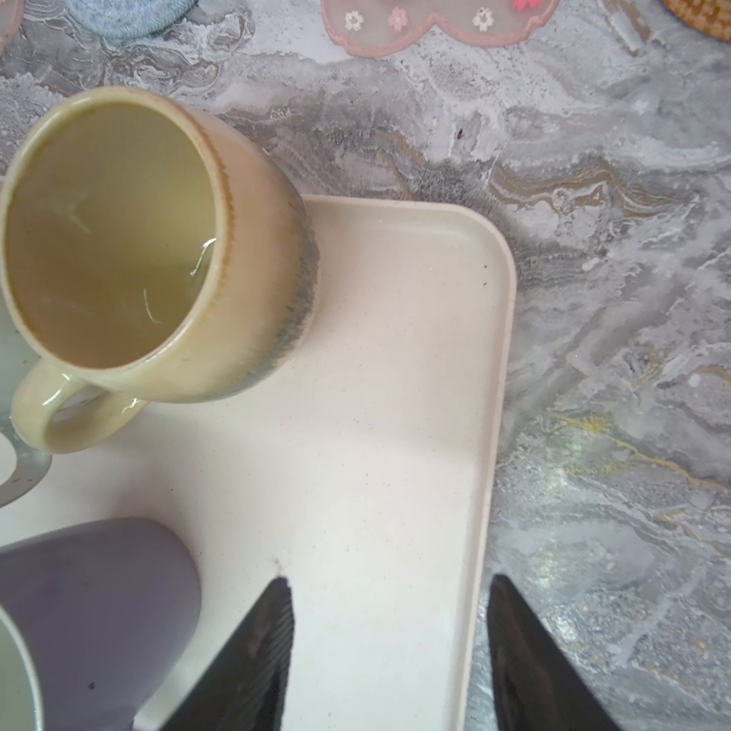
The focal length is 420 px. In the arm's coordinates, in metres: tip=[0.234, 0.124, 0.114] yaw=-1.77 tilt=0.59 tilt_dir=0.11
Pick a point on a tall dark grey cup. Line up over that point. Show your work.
Tall dark grey cup: at (18, 646)
Spot straight below the gripper: (426, 499)
Error right in the image ≈ -0.120 m
Error up in the image ≈ -0.028 m
Image right, in the arm's axes = (cos(yaw), sin(yaw)) = (cos(-1.77), sin(-1.77)) = (-0.198, -0.980)
Image up, in the arm's axes = (-sin(yaw), cos(yaw)) = (0.980, -0.198)
Move = error right × image right + error up × image up = -0.120 × (-0.198, -0.980) + (-0.028) × (0.980, -0.198) = (-0.004, 0.123) m
New position = tip + move = (0.234, 0.124) + (-0.004, 0.123) = (0.230, 0.247) m
Distance to move = √((-0.004)² + 0.123²) = 0.123 m
Lined up to begin with (within 0.02 m)? 0.123 ≥ 0.02, so no
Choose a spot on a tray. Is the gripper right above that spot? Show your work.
Tray: at (323, 478)
Spot straight below the gripper: (426, 499)
Error right in the image ≈ -0.050 m
Error up in the image ≈ 0.007 m
Image right, in the arm's axes = (cos(yaw), sin(yaw)) = (cos(-1.77), sin(-1.77)) = (-0.198, -0.980)
Image up, in the arm's axes = (-sin(yaw), cos(yaw)) = (0.980, -0.198)
Move = error right × image right + error up × image up = -0.050 × (-0.198, -0.980) + 0.007 × (0.980, -0.198) = (0.017, 0.048) m
New position = tip + move = (0.234, 0.124) + (0.017, 0.048) = (0.251, 0.172) m
Distance to move = √(0.017² + 0.048²) = 0.051 m
Lined up (within 0.02 m)? 0.051 ≥ 0.02, so no
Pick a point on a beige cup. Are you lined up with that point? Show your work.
Beige cup: at (158, 249)
Spot straight below the gripper: (426, 499)
Error right in the image ≈ -0.115 m
Error up in the image ≈ 0.106 m
Image right, in the arm's axes = (cos(yaw), sin(yaw)) = (cos(-1.77), sin(-1.77)) = (-0.198, -0.980)
Image up, in the arm's axes = (-sin(yaw), cos(yaw)) = (0.980, -0.198)
Move = error right × image right + error up × image up = -0.115 × (-0.198, -0.980) + 0.106 × (0.980, -0.198) = (0.127, 0.092) m
New position = tip + move = (0.234, 0.124) + (0.127, 0.092) = (0.361, 0.216) m
Distance to move = √(0.127² + 0.092²) = 0.157 m
Lined up (within 0.02 m)? 0.157 ≥ 0.02, so no
